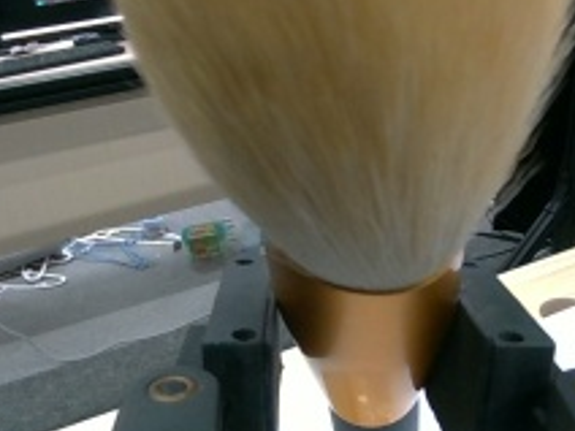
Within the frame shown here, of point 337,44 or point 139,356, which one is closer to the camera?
point 337,44

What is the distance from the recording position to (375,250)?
7.1 cm

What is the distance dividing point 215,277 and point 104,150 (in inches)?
22.99

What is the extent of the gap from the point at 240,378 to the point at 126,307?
174.1cm

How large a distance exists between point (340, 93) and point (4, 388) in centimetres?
161.9

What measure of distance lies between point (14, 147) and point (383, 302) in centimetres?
142.6

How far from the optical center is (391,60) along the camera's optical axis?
5.6 cm

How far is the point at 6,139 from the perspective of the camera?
1.333m

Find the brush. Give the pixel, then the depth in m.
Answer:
(367, 337), 0.081 m

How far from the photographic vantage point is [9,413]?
136.3 cm

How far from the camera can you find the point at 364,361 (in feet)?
0.276

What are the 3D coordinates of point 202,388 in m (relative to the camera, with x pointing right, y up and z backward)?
(-0.010, -0.021, -0.070)

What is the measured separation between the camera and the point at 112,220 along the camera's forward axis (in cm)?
153.2

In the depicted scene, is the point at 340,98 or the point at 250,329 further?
the point at 250,329

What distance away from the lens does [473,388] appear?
0.252 feet

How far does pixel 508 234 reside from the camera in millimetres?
1726

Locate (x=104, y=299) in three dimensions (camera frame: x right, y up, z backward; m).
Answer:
(-0.555, -0.257, -1.784)

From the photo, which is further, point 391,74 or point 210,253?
point 210,253
